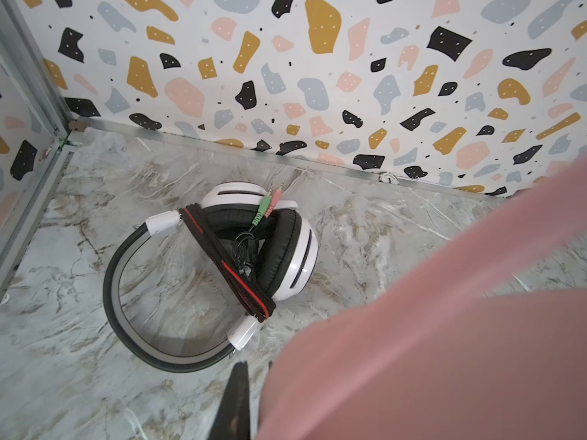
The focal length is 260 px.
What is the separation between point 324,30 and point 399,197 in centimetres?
28.4

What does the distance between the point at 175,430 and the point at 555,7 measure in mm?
586

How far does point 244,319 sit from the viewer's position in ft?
0.880

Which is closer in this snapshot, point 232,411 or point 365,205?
point 232,411

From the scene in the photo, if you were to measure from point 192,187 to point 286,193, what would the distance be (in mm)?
146

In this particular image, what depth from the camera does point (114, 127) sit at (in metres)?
0.404

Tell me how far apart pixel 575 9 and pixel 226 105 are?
42.0 cm

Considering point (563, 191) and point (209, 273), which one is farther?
point (209, 273)

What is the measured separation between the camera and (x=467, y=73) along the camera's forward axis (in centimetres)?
39.1

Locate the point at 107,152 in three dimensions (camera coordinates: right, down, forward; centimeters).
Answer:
(-27.8, -9.3, 36.1)

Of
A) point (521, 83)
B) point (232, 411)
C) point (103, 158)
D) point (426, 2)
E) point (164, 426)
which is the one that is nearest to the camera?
point (232, 411)

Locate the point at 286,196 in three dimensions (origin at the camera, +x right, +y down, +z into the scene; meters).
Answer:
(-0.014, -0.033, 0.421)

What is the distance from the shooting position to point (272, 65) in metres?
0.358

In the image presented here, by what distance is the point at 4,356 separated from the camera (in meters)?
0.223

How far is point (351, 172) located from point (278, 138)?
0.152 m

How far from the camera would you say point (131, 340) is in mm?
235

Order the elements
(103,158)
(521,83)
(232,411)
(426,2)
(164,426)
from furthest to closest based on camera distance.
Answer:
(521,83), (103,158), (426,2), (164,426), (232,411)

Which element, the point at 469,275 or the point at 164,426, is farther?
the point at 164,426

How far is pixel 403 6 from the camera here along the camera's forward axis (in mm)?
320

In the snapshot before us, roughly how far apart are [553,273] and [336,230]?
0.403m

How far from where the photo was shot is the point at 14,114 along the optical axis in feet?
1.038

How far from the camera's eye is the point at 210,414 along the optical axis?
10.16 inches

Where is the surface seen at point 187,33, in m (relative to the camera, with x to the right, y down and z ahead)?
(-0.132, -0.215, 0.317)
